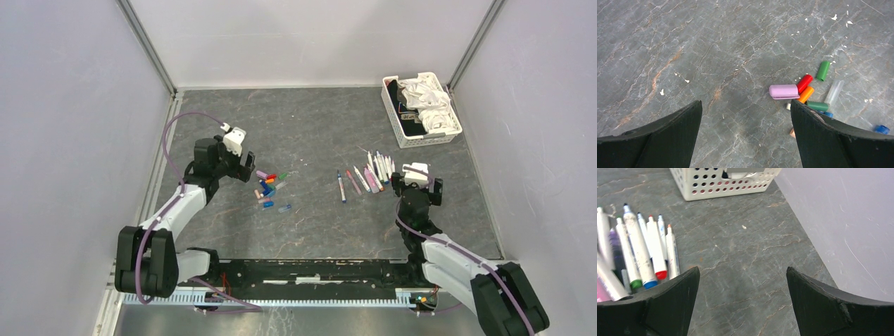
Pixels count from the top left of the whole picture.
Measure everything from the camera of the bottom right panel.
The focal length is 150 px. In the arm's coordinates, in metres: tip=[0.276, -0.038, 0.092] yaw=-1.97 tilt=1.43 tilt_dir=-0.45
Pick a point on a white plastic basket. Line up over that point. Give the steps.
White plastic basket: at (702, 189)
Where the gripper would land: (724, 292)
Gap right in the picture ≈ -0.057 m
Gap up in the picture ≈ 0.165 m
Picture right, in the arm's axes = (cos(yaw), sin(yaw)) = (cos(-1.97), sin(-1.97)) = (-0.389, -0.921)
Picture up, in the arm's axes = (-sin(yaw), cos(yaw)) = (0.921, -0.389)
Move = gap right × picture right + gap up × picture up = -0.057 × (-0.389, -0.921) + 0.165 × (0.921, -0.389) = (0.174, -0.012) m
New position = tip + move = (0.276, -0.038) + (0.174, -0.012) = (0.450, -0.050) m
Distance to move = √(0.174² + (-0.012)²) = 0.174 m
Lined up to begin with (within 0.02 m)? 0.174 ≥ 0.02, so no
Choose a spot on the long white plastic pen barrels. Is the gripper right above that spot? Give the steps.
Long white plastic pen barrels: at (654, 246)
Where the gripper would land: (724, 292)
Gap right in the picture ≈ -0.100 m
Gap up in the picture ≈ 0.045 m
Picture right, in the arm's axes = (cos(yaw), sin(yaw)) = (cos(-1.97), sin(-1.97)) = (-0.389, -0.921)
Picture up, in the arm's axes = (-sin(yaw), cos(yaw)) = (0.921, -0.389)
Move = gap right × picture right + gap up × picture up = -0.100 × (-0.389, -0.921) + 0.045 × (0.921, -0.389) = (0.080, 0.075) m
New position = tip + move = (0.276, -0.038) + (0.080, 0.075) = (0.356, 0.037) m
Distance to move = √(0.080² + 0.075²) = 0.110 m
Lined up (within 0.02 m)? 0.110 ≥ 0.02, so no
